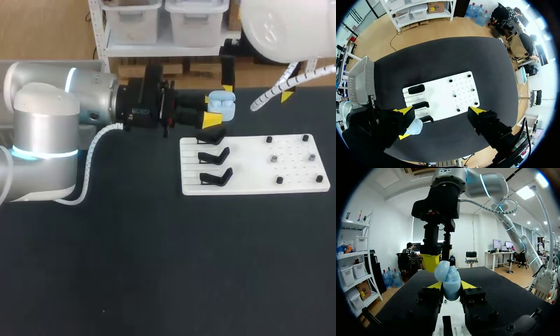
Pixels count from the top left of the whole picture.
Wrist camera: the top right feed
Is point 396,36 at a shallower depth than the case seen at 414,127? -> No.
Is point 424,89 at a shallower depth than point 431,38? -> Yes.
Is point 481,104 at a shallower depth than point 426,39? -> Yes.
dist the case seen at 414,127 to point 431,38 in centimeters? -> About 134.2 centimetres apart.
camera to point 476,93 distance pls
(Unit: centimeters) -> 28.8 centimetres.
